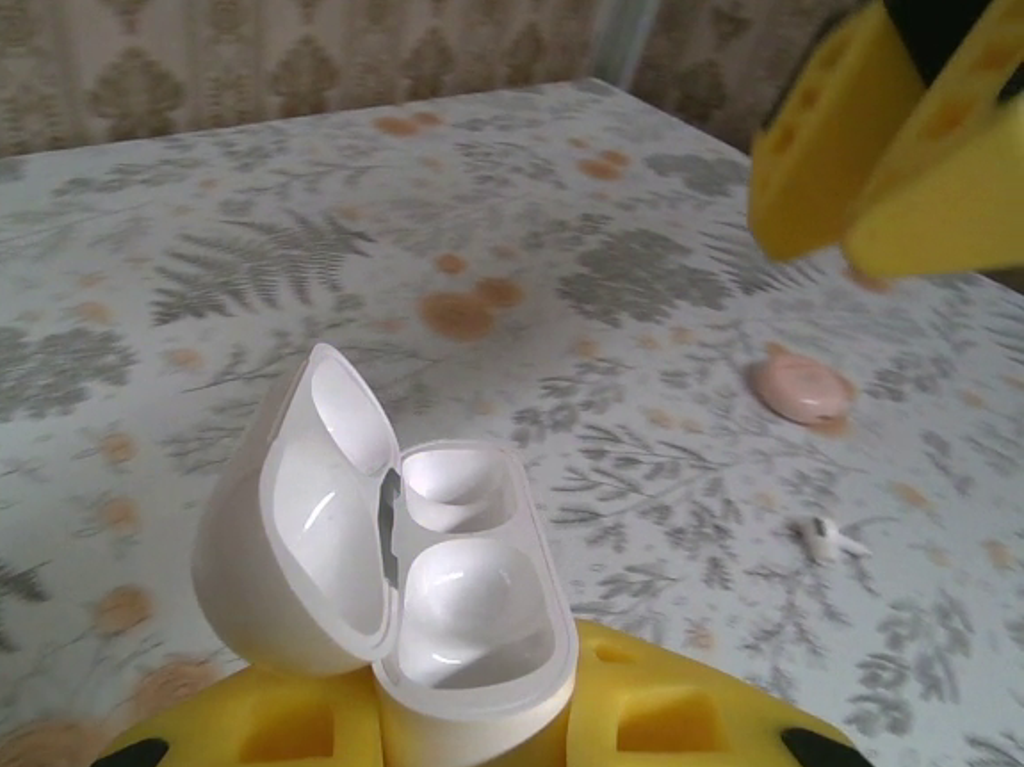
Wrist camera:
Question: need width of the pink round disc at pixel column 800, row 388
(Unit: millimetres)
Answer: Around 54 mm, I'd say.

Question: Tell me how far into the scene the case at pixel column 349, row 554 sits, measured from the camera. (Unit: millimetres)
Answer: 72 mm, roughly.

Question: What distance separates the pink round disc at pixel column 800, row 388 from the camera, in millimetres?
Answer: The pink round disc at pixel column 800, row 388 sits about 393 mm away.

